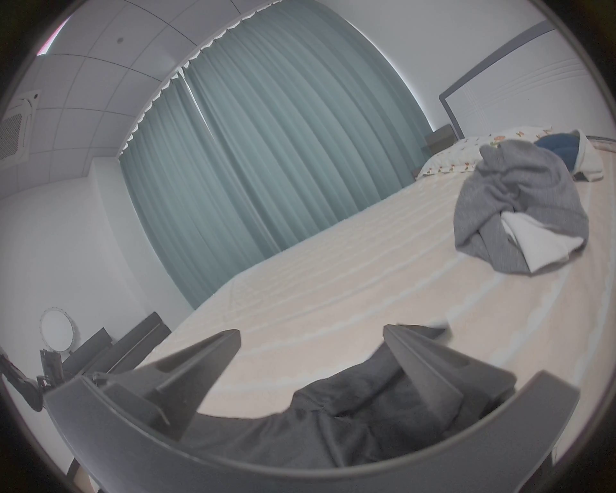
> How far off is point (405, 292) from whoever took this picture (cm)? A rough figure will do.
22 cm.
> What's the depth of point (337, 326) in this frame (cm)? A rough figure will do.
24 cm.
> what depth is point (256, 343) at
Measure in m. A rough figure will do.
0.30 m.
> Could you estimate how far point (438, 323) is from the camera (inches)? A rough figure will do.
6 in.
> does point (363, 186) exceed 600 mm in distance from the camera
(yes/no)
Yes.
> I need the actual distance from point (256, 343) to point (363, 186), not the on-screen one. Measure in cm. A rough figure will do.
127 cm.
